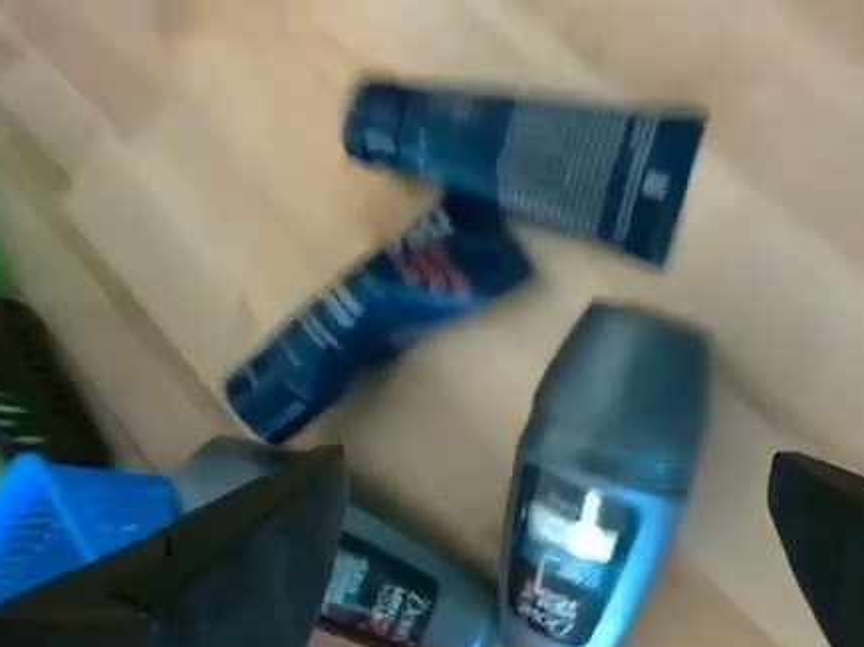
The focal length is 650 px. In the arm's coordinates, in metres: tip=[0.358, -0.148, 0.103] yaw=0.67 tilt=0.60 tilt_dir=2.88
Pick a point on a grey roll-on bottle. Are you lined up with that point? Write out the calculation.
Grey roll-on bottle: at (608, 445)
Where the gripper would land if it went straight down: (629, 464)
Gap right in the picture ≈ -0.005 m
Gap up in the picture ≈ 0.004 m
Picture right, in the arm's axes = (cos(yaw), sin(yaw)) = (cos(0.67), sin(0.67)) = (0.784, 0.621)
Picture up, in the arm's axes = (-sin(yaw), cos(yaw)) = (-0.621, 0.784)
Move = gap right × picture right + gap up × picture up = -0.005 × (0.784, 0.621) + 0.004 × (-0.621, 0.784) = (-0.006, 0.000) m
New position = tip + move = (0.358, -0.148) + (-0.006, 0.000) = (0.352, -0.148) m
Distance to move = √((-0.006)² + 0.000²) = 0.006 m
Lined up (within 0.02 m)? 0.006 < 0.02, so yes
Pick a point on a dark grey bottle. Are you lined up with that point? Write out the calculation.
Dark grey bottle: at (410, 604)
Where the gripper would land if it went straight down: (629, 464)
Gap right in the picture ≈ -0.073 m
Gap up in the picture ≈ -0.044 m
Picture right, in the arm's axes = (cos(yaw), sin(yaw)) = (cos(0.67), sin(0.67)) = (0.784, 0.621)
Picture up, in the arm's axes = (-sin(yaw), cos(yaw)) = (-0.621, 0.784)
Move = gap right × picture right + gap up × picture up = -0.073 × (0.784, 0.621) + (-0.044) × (-0.621, 0.784) = (-0.030, -0.080) m
New position = tip + move = (0.358, -0.148) + (-0.030, -0.080) = (0.328, -0.228) m
Distance to move = √((-0.030)² + (-0.080)²) = 0.085 m
Lined up (within 0.02 m)? 0.085 ≥ 0.02, so no
